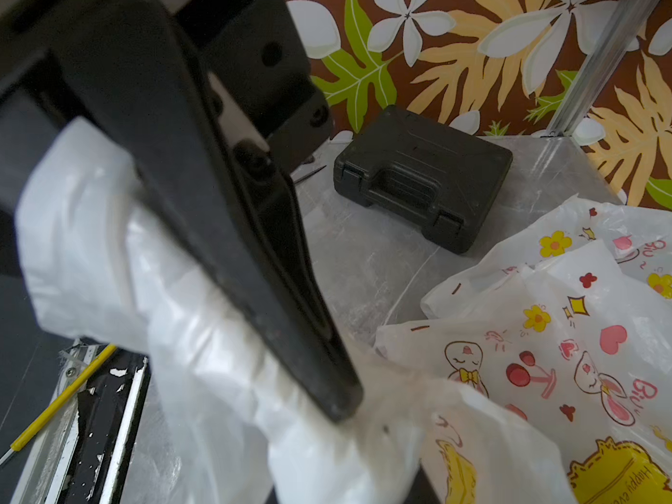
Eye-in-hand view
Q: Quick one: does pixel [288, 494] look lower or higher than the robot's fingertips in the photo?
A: lower
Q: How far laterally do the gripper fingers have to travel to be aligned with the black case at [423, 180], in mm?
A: 105 mm right
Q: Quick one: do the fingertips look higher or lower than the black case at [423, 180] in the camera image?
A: lower
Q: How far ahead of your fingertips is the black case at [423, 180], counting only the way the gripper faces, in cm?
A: 40.4 cm
